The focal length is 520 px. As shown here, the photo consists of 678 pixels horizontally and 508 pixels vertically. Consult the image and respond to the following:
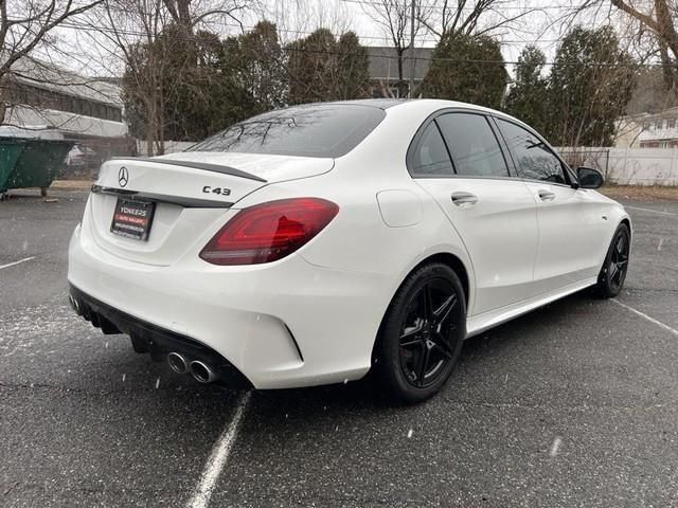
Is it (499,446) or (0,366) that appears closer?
(499,446)

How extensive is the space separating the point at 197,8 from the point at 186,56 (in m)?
1.76

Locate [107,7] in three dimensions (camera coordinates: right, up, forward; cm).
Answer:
(-645, 686, 1437)

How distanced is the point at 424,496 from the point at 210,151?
6.38ft

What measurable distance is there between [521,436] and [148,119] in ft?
59.2

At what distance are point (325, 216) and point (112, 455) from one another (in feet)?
4.41

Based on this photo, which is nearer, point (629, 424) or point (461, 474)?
point (461, 474)

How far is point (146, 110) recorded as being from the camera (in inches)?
719

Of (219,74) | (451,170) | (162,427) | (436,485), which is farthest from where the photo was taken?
(219,74)

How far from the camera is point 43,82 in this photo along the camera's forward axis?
13.3 metres

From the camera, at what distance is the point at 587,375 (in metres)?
3.05

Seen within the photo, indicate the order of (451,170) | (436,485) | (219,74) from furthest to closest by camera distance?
(219,74) → (451,170) → (436,485)

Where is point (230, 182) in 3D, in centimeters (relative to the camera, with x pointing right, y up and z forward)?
(-43, 28, 204)

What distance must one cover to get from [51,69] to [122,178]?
1343 centimetres

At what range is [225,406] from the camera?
258 cm

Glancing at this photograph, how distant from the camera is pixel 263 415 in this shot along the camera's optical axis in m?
2.51

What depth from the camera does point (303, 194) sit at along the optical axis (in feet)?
6.72

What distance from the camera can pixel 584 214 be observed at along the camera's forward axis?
3.96m

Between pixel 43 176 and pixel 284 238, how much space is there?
12.6m

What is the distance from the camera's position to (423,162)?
2.65 metres

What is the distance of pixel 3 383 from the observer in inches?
109

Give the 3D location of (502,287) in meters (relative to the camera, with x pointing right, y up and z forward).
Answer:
(0.98, -0.20, 3.09)
